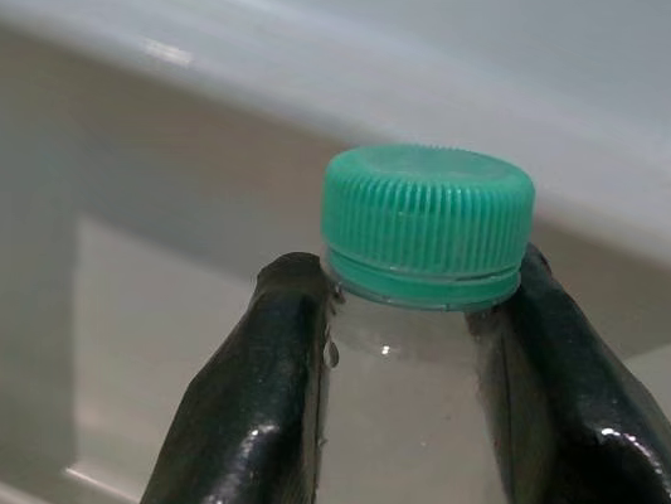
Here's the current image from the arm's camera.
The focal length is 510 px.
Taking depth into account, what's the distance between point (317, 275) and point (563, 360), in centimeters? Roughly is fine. 4
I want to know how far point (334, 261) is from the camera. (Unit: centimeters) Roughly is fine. 7
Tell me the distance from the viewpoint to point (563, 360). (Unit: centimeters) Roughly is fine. 6
